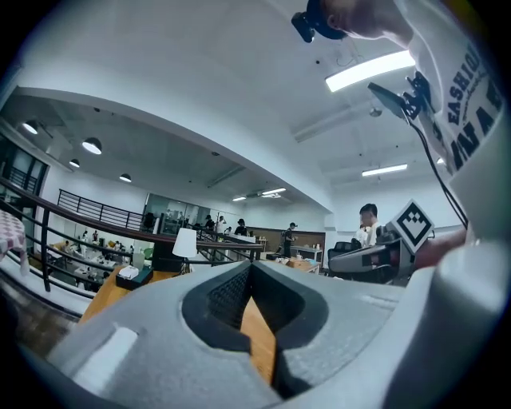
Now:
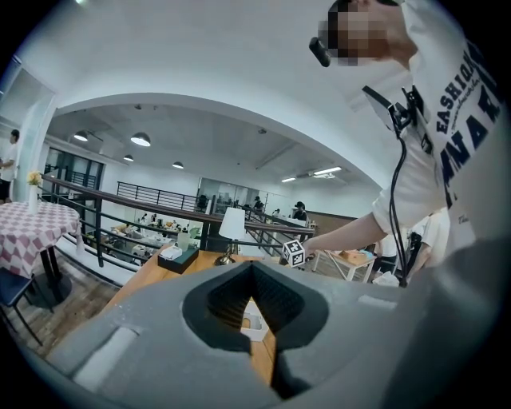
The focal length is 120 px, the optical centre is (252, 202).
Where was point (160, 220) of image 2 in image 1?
[101, 239]
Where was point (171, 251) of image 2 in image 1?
[128, 270]
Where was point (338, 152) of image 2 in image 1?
[282, 177]
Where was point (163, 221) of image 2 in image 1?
[105, 241]
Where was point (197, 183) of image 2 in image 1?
[144, 199]
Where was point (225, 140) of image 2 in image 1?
[178, 157]
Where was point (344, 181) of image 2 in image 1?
[289, 200]
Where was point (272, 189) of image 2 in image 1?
[223, 208]
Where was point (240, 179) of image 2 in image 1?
[191, 197]
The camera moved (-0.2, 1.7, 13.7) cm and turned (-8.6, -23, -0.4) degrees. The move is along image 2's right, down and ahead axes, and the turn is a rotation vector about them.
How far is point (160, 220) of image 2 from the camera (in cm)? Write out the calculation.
In image 1: (101, 239)
Lens distortion: too large to triangulate
Estimated depth ≈ 592.0 cm
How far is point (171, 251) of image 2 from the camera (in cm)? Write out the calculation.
In image 1: (128, 270)
Lens distortion: too large to triangulate
Estimated depth ≈ 53.7 cm
